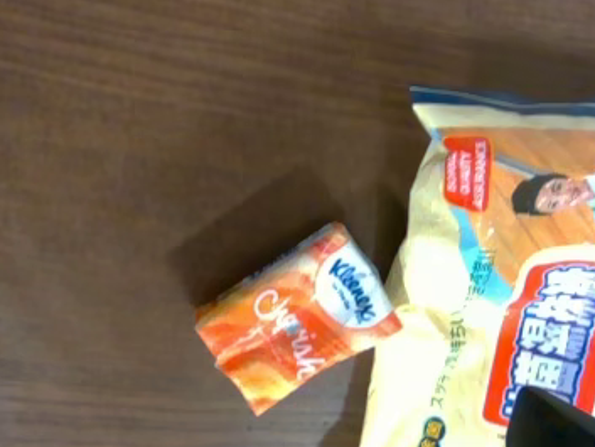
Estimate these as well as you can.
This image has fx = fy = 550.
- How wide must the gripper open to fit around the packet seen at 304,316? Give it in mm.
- 48 mm
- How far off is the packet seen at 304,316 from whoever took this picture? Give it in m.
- 0.227 m
